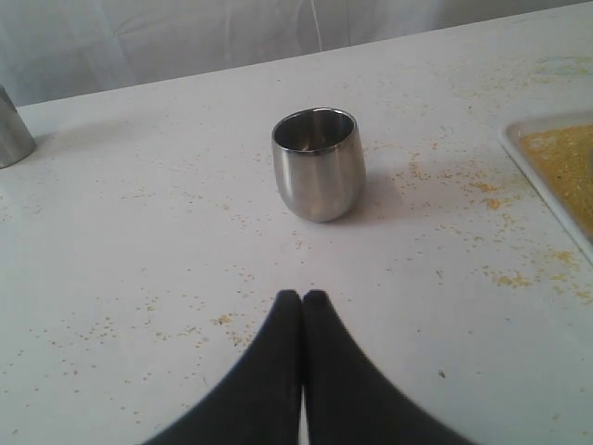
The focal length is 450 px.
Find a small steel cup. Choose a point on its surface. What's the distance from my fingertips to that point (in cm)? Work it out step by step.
Where the fingertips would meet: at (301, 323), depth: about 12.0 cm
Small steel cup: at (316, 141), depth: about 39.1 cm
Ahead = object depth - fingertip depth = 39.1 - 12.0 = 27.1 cm
Right of the fingertips: about 1.7 cm
Down from the fingertips: about -8.4 cm
Total distance = sqrt(ahead^2 + right^2 + down^2) = sqrt(27.1^2 + 1.7^2 + (-8.4)^2) = 28.4 cm
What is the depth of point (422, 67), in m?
0.580
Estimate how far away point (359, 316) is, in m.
0.295
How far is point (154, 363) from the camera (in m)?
0.289
